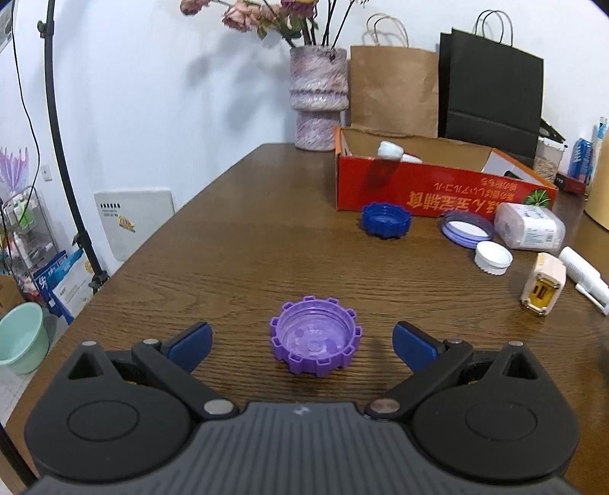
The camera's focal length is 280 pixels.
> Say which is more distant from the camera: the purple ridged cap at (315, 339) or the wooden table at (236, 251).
The wooden table
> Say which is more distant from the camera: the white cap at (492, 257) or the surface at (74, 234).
The surface at (74, 234)
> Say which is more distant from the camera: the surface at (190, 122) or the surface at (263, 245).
The surface at (190, 122)
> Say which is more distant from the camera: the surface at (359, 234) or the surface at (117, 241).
The surface at (117, 241)
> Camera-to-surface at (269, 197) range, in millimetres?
383 mm
